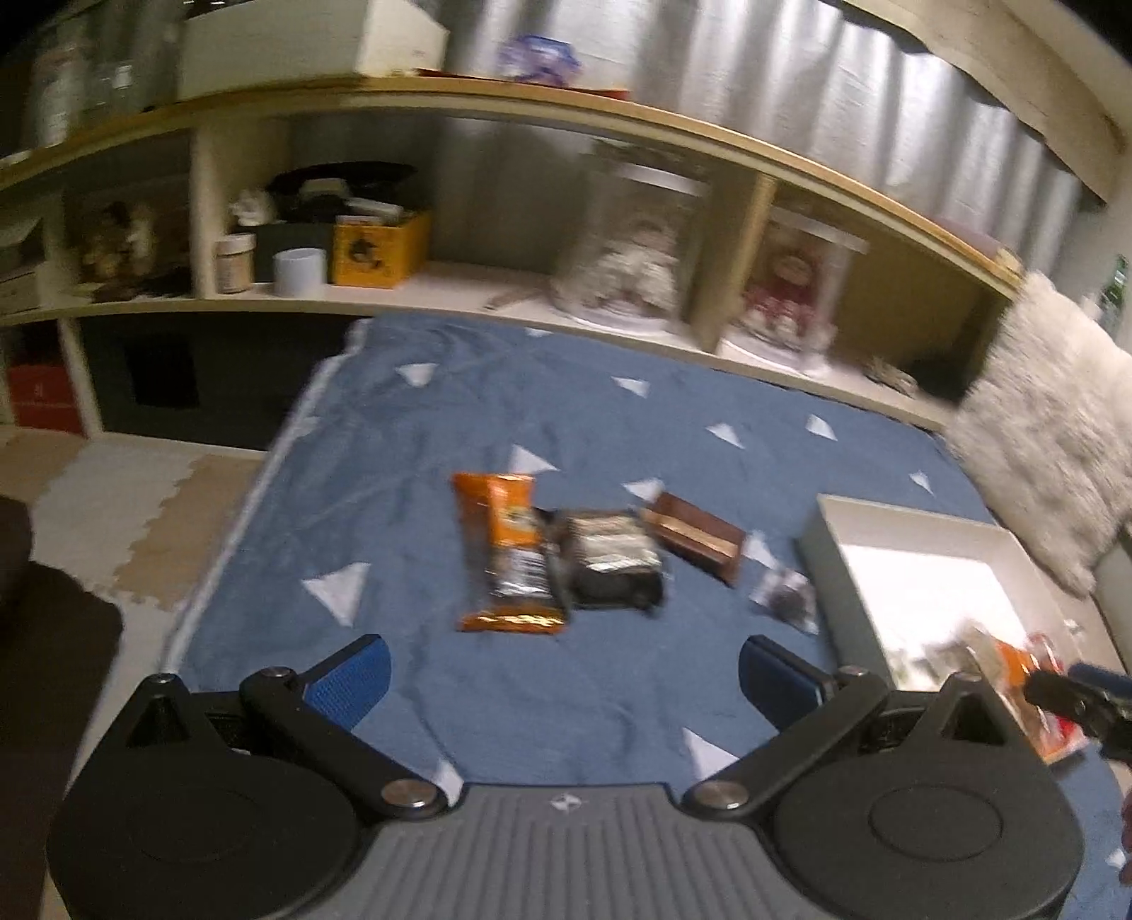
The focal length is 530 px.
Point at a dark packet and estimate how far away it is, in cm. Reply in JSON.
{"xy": [613, 560], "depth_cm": 32.9}
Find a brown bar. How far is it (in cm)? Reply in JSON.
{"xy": [697, 536], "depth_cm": 39.1}
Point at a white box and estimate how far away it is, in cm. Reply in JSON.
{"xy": [821, 553], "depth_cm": 39.5}
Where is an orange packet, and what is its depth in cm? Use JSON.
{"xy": [506, 553], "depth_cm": 31.2}
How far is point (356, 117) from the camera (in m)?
0.639
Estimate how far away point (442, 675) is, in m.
0.271
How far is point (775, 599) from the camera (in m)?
0.363
